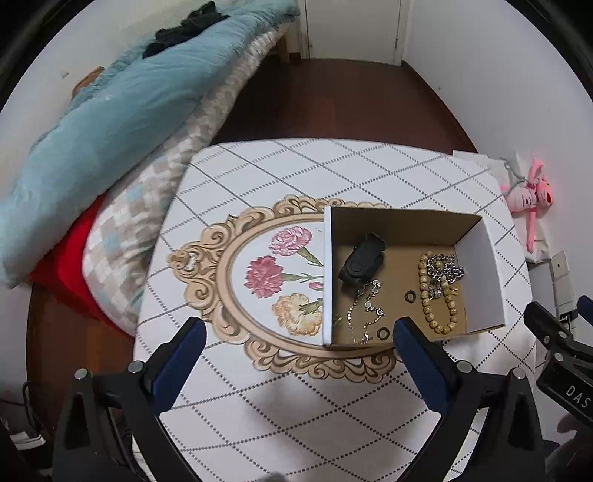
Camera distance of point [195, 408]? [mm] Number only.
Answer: 189
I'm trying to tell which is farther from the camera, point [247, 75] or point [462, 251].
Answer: point [247, 75]
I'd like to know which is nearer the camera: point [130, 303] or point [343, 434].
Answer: point [343, 434]
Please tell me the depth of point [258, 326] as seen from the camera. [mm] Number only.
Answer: 227
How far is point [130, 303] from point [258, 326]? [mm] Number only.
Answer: 209
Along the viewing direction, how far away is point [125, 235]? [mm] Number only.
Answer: 276
